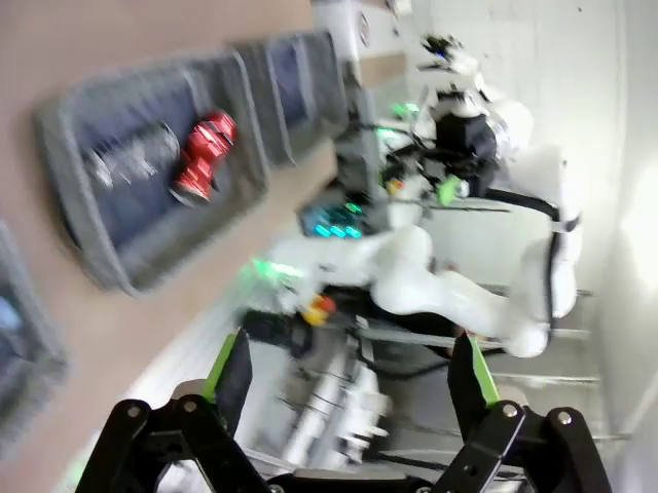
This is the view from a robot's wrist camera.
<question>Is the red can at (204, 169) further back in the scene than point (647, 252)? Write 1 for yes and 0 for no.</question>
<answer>0</answer>
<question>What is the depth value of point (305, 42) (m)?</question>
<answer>Its depth is about 0.73 meters.</answer>
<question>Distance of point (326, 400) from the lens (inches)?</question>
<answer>It's roughly 42 inches from the lens.</answer>
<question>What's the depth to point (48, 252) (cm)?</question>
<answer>Approximately 31 centimeters.</answer>
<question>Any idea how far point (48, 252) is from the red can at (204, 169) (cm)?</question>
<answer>Straight line: 22 centimeters.</answer>
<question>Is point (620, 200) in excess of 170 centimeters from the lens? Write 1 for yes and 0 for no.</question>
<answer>1</answer>
